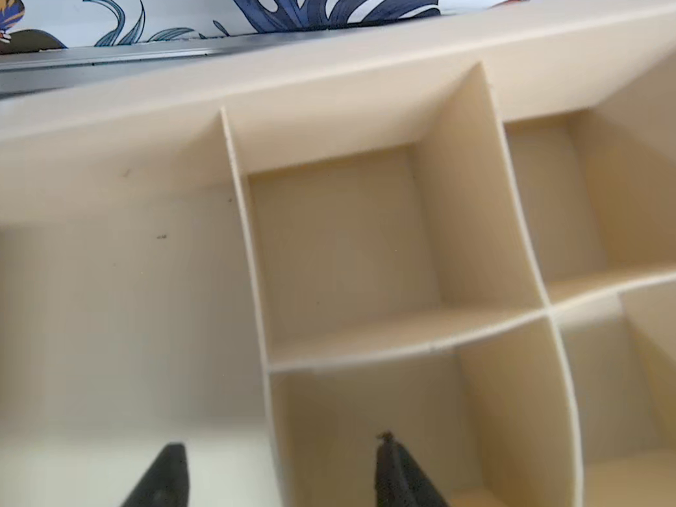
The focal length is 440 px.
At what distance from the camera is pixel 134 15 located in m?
0.378

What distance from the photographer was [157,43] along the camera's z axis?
40.5cm

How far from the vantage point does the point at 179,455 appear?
9.1cm

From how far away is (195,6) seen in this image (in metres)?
0.379

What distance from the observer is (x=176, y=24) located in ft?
1.300

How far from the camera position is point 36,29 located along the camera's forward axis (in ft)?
1.211

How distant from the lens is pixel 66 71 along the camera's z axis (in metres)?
0.386

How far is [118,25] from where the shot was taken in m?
0.385

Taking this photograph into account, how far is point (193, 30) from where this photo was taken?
1.337ft
